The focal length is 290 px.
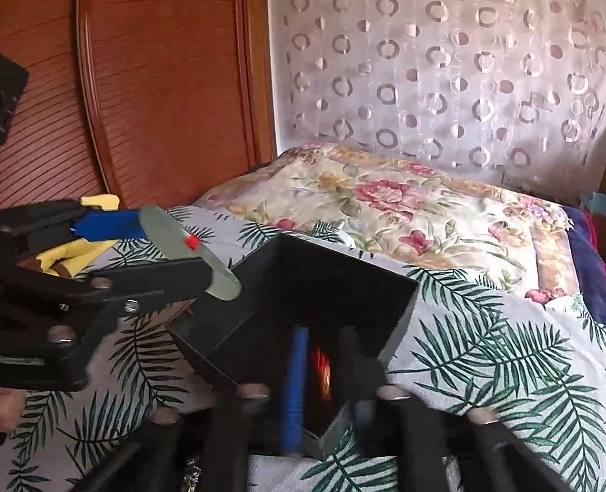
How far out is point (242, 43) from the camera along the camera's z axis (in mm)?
1021

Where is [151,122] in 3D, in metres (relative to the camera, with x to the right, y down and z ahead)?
(-0.510, -0.417, 0.828)

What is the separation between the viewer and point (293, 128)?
2.18m

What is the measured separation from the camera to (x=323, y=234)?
71.8cm

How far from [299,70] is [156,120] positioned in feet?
4.71

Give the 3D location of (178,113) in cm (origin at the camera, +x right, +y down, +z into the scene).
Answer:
(-45.2, -47.9, 91.3)

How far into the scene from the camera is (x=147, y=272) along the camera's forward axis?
0.315ft

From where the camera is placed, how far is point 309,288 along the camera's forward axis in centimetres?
24.4

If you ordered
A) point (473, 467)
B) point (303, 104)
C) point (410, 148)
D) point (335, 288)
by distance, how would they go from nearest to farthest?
point (473, 467) → point (335, 288) → point (410, 148) → point (303, 104)

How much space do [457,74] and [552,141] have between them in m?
0.74

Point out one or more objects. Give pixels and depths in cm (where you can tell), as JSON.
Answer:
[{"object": "red cord bracelet", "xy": [321, 372]}, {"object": "black box", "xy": [371, 291], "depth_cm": 20.9}]

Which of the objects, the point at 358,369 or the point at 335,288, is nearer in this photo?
the point at 358,369

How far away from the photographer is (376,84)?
1.70 meters

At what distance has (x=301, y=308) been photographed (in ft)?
0.82

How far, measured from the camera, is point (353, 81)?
176.6cm

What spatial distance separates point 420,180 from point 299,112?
4.314 ft

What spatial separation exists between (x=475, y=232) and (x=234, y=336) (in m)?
0.85

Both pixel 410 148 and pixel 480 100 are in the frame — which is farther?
pixel 410 148
